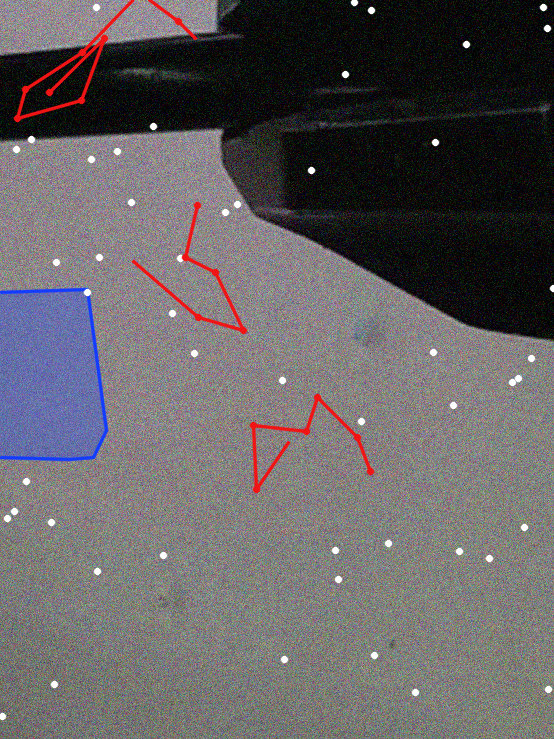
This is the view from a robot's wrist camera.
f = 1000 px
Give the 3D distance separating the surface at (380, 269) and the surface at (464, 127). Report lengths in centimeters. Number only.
1.3
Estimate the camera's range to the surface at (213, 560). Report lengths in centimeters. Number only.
18.7
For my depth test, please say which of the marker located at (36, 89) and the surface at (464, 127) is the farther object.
marker located at (36, 89)
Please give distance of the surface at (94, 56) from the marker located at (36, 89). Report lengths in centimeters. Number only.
0.7
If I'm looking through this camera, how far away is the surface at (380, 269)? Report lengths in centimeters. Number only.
7.1
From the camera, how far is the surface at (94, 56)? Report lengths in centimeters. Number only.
9.0
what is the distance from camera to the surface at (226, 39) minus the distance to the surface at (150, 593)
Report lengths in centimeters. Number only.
-10.3
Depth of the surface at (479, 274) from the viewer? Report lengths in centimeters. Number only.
6.5
